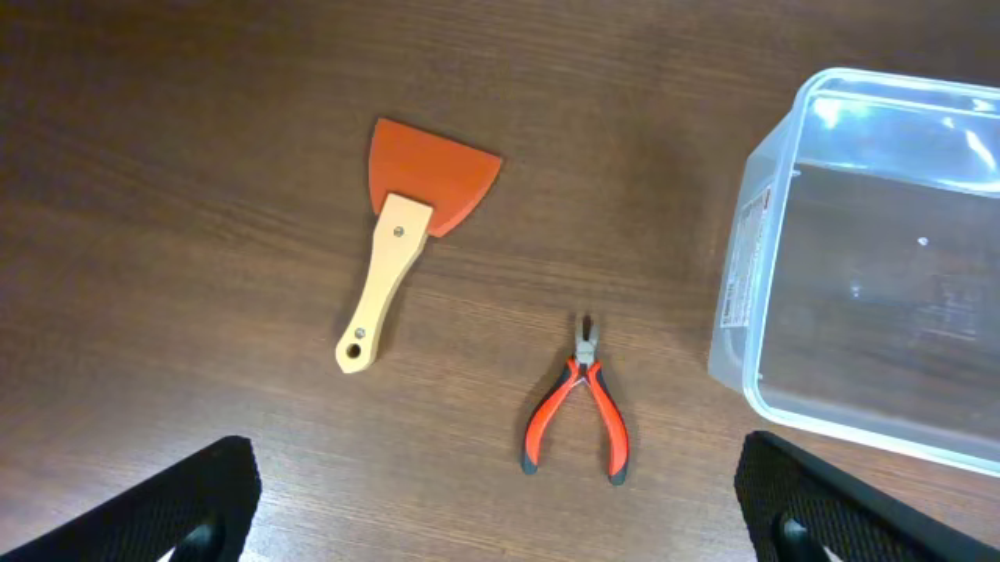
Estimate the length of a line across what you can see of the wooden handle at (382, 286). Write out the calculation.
True size ≈ 12.6 cm
Edges: (354, 371), (411, 200)
Size in pixels = √((411 - 354)² + (371 - 200)²) = 180 px
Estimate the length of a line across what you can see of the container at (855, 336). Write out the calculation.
True size ≈ 18.9 cm
Edges: (851, 438), (904, 77)
Size in pixels = √((904 - 851)² + (438 - 77)²) = 365 px
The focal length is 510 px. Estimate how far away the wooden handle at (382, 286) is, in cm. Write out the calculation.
Distance = focal length × true size / size in pixels = 510 × 12.6 / 180 = 35.7 cm
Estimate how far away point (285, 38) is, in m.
0.397
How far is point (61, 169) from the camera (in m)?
0.403
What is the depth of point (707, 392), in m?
0.345
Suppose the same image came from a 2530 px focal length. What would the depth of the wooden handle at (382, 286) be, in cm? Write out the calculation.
Distance = focal length × true size / size in pixels = 2530 × 12.6 / 180 = 177.1 cm
